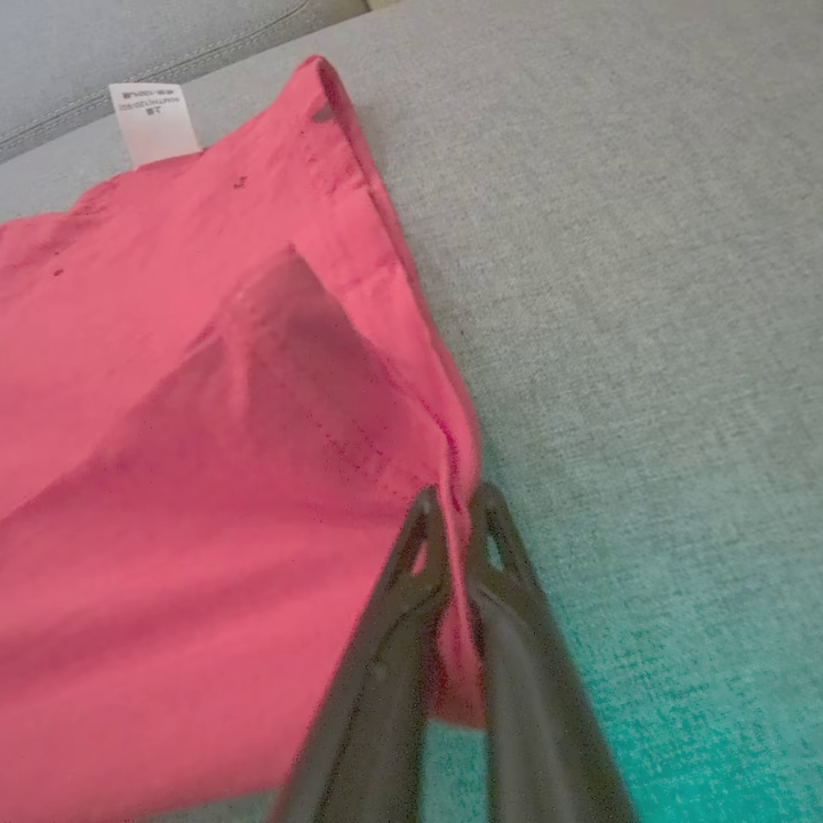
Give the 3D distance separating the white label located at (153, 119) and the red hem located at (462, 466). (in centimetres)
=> 20.4 cm
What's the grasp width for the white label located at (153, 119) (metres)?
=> 0.027 m
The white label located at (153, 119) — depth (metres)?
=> 0.213 m
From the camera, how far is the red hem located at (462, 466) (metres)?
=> 0.111 m
